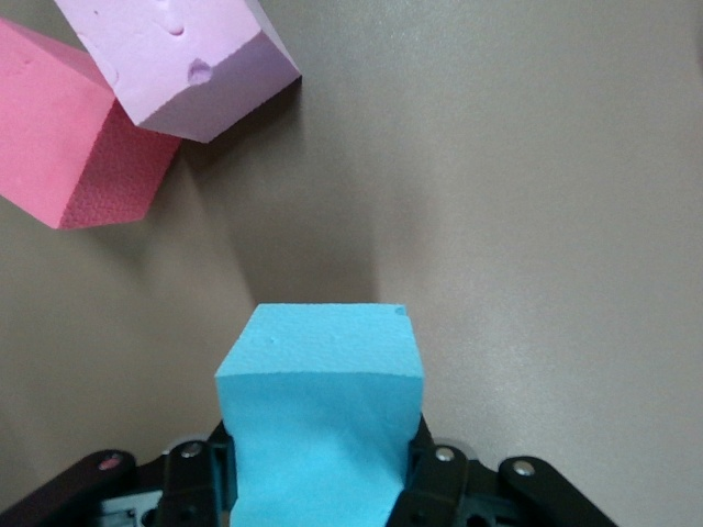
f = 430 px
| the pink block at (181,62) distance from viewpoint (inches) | 6.0 |
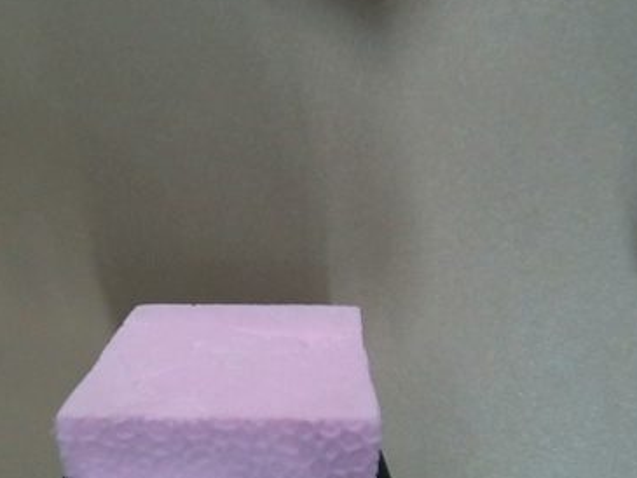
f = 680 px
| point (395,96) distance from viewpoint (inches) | 8.0 |
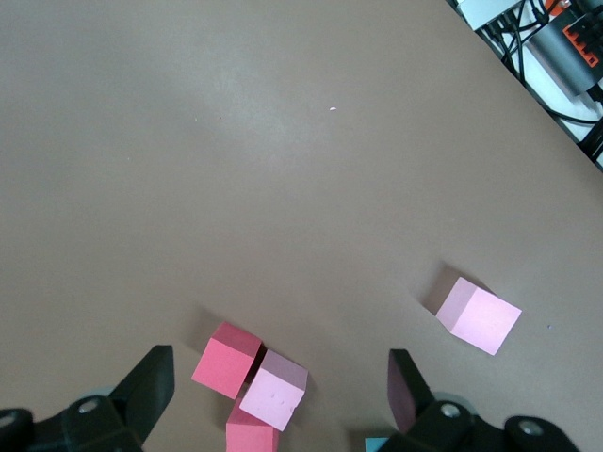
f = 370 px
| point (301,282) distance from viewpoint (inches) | 19.4 |
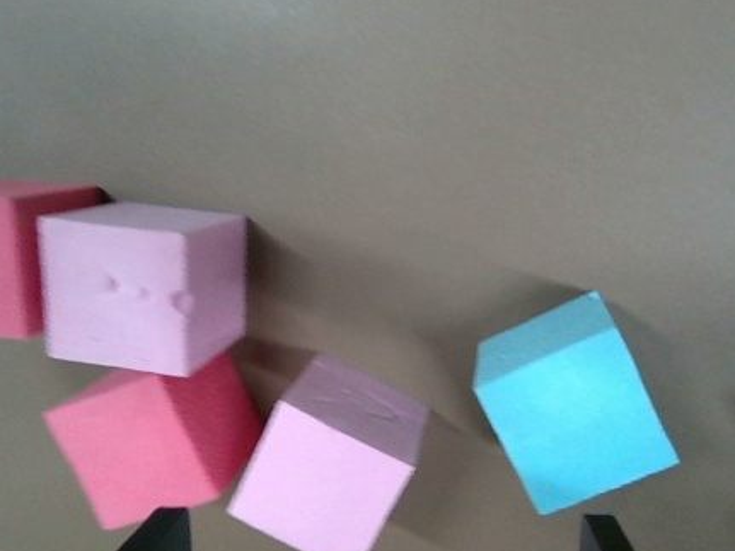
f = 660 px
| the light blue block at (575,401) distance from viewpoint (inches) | 9.6 |
